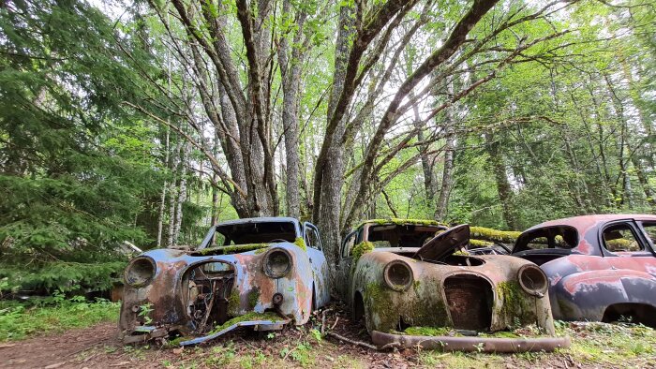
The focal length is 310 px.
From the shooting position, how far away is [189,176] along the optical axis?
11742mm

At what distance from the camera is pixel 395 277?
3057 mm

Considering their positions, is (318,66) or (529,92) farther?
(318,66)

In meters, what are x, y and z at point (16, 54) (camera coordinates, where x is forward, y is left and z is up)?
(6.50, 6.45, 2.69)

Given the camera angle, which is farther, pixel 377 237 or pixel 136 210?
pixel 136 210

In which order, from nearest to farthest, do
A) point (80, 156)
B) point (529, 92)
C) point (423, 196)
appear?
1. point (80, 156)
2. point (529, 92)
3. point (423, 196)

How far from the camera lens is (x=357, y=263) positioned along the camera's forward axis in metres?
4.14

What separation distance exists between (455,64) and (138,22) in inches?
263

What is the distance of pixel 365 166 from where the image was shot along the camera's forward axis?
6164mm

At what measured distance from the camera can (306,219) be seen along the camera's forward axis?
28.3ft

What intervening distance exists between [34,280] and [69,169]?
2628mm

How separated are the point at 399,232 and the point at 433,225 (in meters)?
0.60

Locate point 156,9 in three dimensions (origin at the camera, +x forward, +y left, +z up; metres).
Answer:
(5.02, 2.74, 2.80)

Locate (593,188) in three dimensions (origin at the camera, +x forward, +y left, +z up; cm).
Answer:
(1298, -1098, -17)

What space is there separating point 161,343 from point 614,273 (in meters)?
4.94

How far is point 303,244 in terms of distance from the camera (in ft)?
13.8

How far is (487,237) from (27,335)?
10228mm

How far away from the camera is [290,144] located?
7.85 m

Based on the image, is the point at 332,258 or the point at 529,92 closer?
the point at 332,258

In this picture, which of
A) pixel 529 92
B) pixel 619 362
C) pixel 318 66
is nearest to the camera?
pixel 619 362

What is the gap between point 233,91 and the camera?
6.12 metres

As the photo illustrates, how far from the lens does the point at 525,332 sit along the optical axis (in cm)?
290

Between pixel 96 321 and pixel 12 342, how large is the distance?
1273 mm
